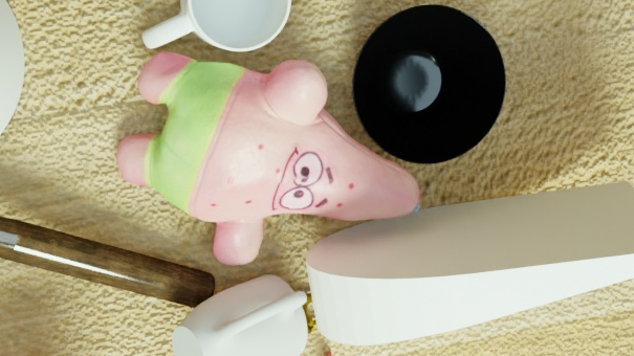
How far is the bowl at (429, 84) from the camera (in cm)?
77.2
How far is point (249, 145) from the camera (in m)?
0.688
